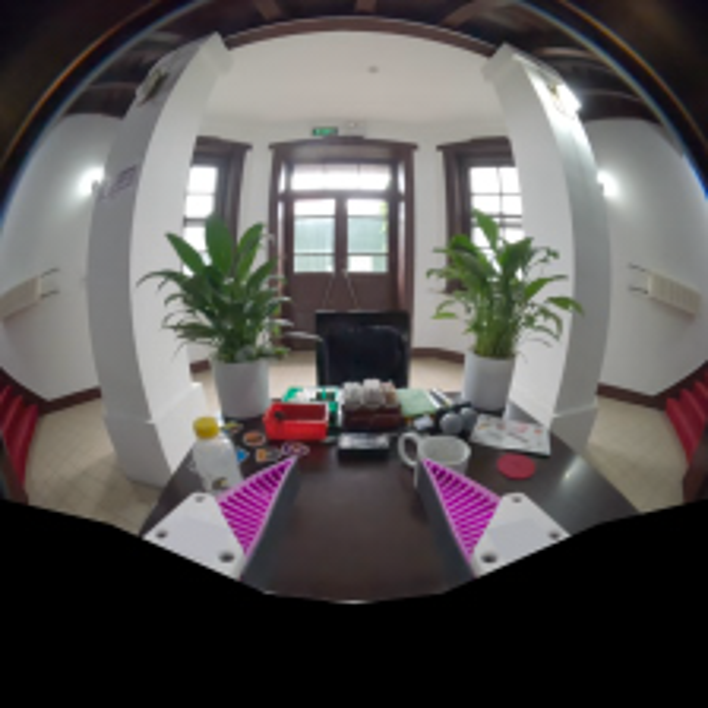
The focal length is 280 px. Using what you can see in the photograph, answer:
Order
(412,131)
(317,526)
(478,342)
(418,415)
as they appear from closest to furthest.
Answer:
1. (317,526)
2. (418,415)
3. (478,342)
4. (412,131)

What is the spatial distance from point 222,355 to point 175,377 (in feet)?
3.132

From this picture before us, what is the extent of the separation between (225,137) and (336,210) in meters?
2.063

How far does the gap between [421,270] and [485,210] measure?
1.230m

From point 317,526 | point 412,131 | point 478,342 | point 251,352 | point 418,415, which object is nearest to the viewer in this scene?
point 317,526

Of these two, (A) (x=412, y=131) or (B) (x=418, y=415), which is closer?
(B) (x=418, y=415)

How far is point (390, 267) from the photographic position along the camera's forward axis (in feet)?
11.936

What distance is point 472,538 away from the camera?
0.072 metres

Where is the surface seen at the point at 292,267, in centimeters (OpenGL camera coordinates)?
(-87.9, 120.4, -368.8)

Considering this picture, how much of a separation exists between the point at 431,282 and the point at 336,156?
2.212 meters

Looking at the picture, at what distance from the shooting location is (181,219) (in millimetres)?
1211

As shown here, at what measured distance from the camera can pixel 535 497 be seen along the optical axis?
14.50 inches

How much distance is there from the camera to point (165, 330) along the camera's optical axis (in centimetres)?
122.1

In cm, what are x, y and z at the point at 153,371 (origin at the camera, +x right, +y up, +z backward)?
(-101.0, -9.2, -110.8)

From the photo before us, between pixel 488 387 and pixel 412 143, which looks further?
pixel 412 143

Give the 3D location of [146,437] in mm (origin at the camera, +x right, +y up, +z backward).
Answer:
(-1083, -442, -1075)

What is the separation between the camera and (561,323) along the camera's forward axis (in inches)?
25.13

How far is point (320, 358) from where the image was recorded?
4.166 feet

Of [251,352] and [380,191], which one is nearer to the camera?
[251,352]

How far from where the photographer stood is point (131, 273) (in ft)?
2.872

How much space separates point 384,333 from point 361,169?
3.301m

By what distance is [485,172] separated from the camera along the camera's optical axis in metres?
2.741

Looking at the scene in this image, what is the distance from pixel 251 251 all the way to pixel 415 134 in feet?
11.837
